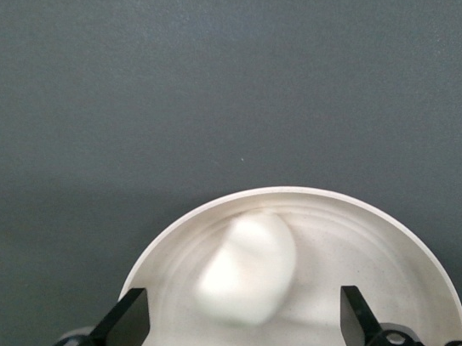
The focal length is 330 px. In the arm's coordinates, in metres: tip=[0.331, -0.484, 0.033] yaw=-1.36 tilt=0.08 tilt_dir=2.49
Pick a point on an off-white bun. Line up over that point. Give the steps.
Off-white bun: pixel (247, 269)
Where the gripper would land: (251, 283)
Offset right in the picture: about -0.002 m
Offset up in the picture: about 0.009 m
Picture right, in the arm's axes = (cos(yaw), sin(yaw)) = (cos(-1.36), sin(-1.36)) = (0.209, -0.978)
Picture up, in the arm's axes = (-sin(yaw), cos(yaw)) = (0.978, 0.209)
Move = offset right * picture right + offset up * picture up = -0.002 * (0.209, -0.978) + 0.009 * (0.978, 0.209) = (0.008, 0.004) m
Target = tip + move = (0.331, -0.484) + (0.008, 0.004) = (0.339, -0.480) m
Distance to move = sqrt(0.008^2 + 0.004^2) = 0.009 m
Lined up to begin with (within 0.02 m)? 0.009 < 0.02, so yes
